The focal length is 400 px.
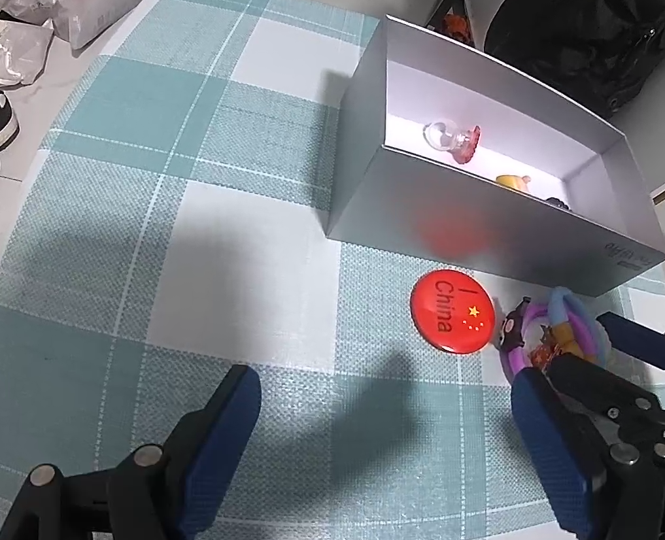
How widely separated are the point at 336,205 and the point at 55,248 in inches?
4.84

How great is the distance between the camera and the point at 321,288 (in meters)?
0.17

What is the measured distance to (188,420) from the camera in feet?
0.28

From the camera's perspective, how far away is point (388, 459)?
0.476ft

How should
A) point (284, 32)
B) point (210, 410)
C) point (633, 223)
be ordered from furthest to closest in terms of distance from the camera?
point (284, 32) > point (633, 223) > point (210, 410)

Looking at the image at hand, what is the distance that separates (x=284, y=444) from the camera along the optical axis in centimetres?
13.7

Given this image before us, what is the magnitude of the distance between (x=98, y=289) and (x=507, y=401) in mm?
185

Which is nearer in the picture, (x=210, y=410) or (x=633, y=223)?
(x=210, y=410)

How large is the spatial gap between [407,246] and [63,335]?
0.497 ft

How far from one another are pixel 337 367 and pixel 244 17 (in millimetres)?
230

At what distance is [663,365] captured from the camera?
16.0 centimetres

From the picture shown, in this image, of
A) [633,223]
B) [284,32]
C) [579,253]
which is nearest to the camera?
[579,253]

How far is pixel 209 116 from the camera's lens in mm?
187

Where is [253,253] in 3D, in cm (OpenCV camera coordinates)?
(-3.3, -0.7, 16.6)

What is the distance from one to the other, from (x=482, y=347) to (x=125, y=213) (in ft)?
0.56

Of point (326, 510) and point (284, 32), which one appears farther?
point (284, 32)

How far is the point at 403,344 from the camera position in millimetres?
169

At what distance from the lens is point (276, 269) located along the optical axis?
0.17 m

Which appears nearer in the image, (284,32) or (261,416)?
(261,416)

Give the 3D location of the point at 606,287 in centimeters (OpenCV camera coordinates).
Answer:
(16.8, 1.1, 20.7)

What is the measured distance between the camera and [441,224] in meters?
0.16

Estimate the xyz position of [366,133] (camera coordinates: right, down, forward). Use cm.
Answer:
(1.2, -5.3, 14.9)

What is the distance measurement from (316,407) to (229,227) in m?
0.08
